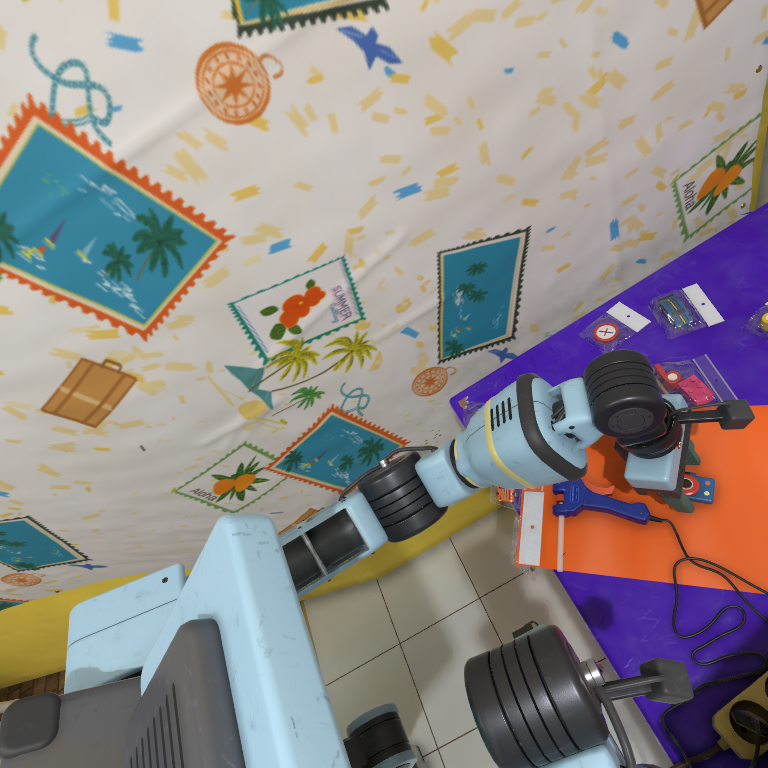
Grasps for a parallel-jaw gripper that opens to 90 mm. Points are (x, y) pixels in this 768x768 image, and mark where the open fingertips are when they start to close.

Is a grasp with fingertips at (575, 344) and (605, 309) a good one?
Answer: No

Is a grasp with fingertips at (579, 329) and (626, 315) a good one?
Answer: No

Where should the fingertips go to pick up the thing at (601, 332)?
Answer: [[586, 337], [626, 330]]

